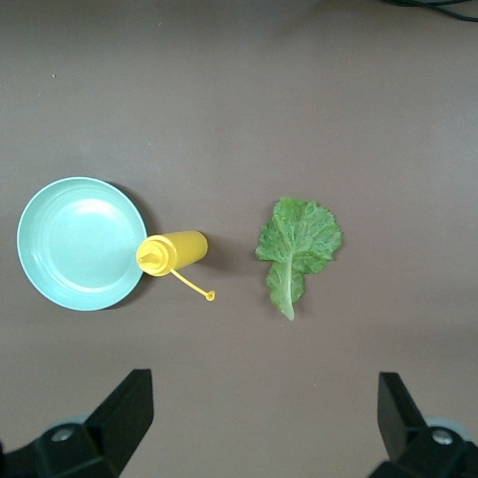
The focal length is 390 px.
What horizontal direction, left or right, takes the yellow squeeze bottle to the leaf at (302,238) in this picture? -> right
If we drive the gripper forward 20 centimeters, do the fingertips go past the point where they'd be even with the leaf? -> no
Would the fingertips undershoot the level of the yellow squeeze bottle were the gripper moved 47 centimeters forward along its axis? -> no
